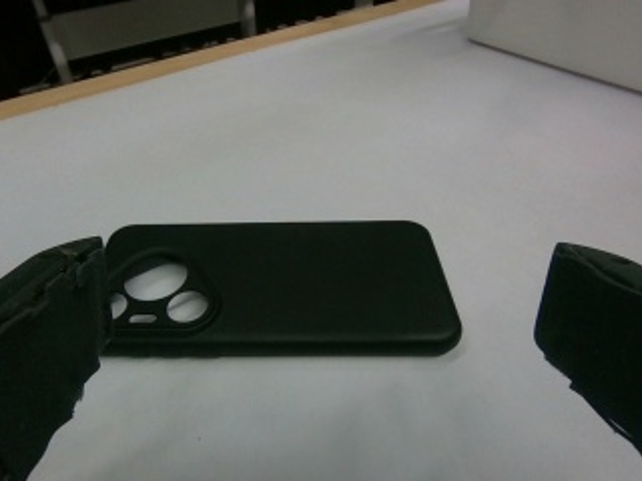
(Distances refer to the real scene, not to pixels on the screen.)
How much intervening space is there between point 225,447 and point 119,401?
0.046 m

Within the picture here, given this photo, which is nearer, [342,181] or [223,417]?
[223,417]

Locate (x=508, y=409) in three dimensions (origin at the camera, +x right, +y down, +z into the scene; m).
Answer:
(0.068, 0.062, 0.165)

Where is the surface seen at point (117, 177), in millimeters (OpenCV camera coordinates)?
(-132, -41, 272)

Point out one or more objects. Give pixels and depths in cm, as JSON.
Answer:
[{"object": "long white tray", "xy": [598, 39], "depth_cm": 37.1}, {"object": "black phone case", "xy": [289, 287], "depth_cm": 19.2}]

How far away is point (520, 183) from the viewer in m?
0.274

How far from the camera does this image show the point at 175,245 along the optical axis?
8.31 inches

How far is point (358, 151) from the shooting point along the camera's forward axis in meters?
0.298

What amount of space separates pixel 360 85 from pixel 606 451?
31.2 cm

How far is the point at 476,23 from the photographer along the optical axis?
0.444 m

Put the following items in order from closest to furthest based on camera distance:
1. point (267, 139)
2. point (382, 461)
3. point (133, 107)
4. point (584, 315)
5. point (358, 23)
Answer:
point (584, 315) → point (382, 461) → point (267, 139) → point (133, 107) → point (358, 23)

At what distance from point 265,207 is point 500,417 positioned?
156 mm

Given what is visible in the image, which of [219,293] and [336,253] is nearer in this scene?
[219,293]

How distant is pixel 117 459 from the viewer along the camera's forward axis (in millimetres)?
145

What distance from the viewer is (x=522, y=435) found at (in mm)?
158

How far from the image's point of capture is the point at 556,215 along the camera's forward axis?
0.251 meters

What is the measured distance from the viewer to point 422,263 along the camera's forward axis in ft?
0.677
